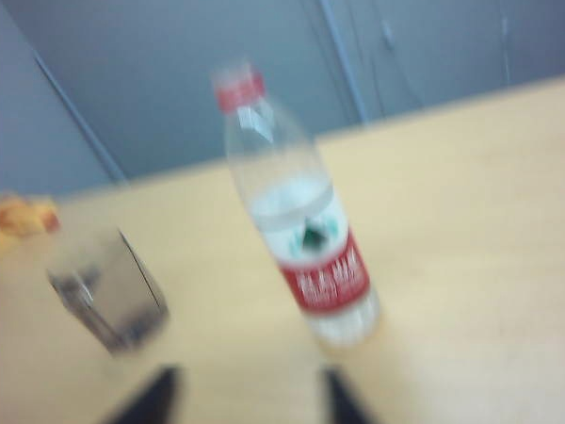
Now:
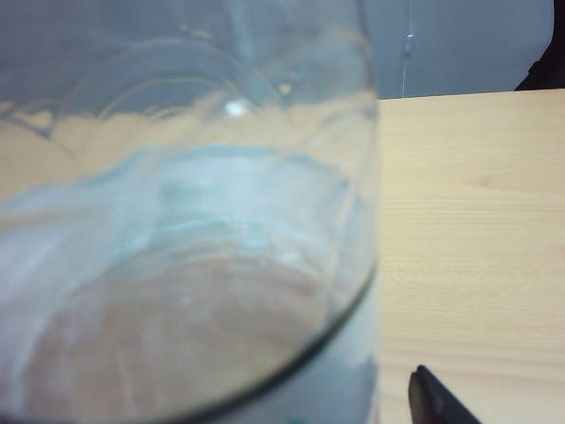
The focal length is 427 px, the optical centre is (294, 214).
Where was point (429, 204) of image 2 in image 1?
[452, 173]
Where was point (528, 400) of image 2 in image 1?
[470, 259]
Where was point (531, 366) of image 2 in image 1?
[477, 246]
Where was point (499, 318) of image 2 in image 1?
[470, 227]
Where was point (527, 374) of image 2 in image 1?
[474, 249]
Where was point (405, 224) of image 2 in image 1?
[433, 187]
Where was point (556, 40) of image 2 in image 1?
out of view
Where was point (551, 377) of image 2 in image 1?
[486, 249]
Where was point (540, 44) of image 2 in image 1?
out of view
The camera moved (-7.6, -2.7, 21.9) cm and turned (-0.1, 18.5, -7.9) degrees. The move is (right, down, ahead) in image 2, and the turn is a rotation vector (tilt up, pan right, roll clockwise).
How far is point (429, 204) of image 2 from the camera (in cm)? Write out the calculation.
Match in image 1: (452, 173)
Lens distortion: small
Corrected for the turn = (452, 173) rotated by (0.1, -18.5, 7.9) degrees = (312, 186)
Disparity in x = 312 - 429 = -117 px
Pixels from centre = 312 - 294 = 18 px
Depth = (focal length * move right - pixels from centre * move ahead) / disparity = (427 * (-7.6) - 18 * 21.9) / (-117) = (-3245.2 - 394.2) / (-117) = -3639.4 / (-117) = 31.1 cm
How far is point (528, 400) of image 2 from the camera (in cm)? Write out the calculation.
Match in image 1: (470, 259)
Lens distortion: small
Corrected for the turn = (470, 259) rotated by (0.1, -18.5, 7.9) degrees = (316, 268)
Disparity in x = 316 - 528 = -212 px
Pixels from centre = 316 - 294 = 22 px
Depth = (focal length * move right - pixels from centre * move ahead) / disparity = (427 * (-7.6) - 22 * 21.9) / (-212) = (-3245.2 - 481.8) / (-212) = -3727 / (-212) = 17.6 cm
